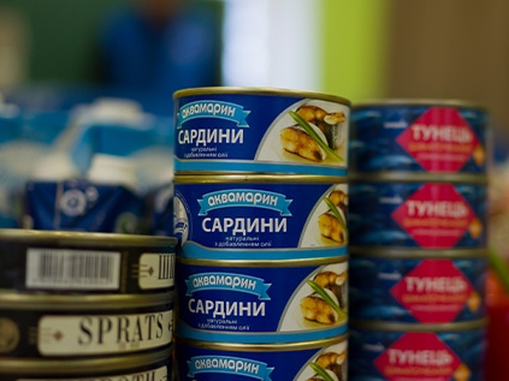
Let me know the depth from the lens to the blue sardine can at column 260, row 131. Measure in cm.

48.5

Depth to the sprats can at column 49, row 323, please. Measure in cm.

43.8

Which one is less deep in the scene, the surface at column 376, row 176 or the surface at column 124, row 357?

surface at column 124, row 357

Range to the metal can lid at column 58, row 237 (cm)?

43.7

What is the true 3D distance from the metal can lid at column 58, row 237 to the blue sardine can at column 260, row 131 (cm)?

10.5

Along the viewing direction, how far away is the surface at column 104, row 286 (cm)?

44.7

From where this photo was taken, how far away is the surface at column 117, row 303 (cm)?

45.0

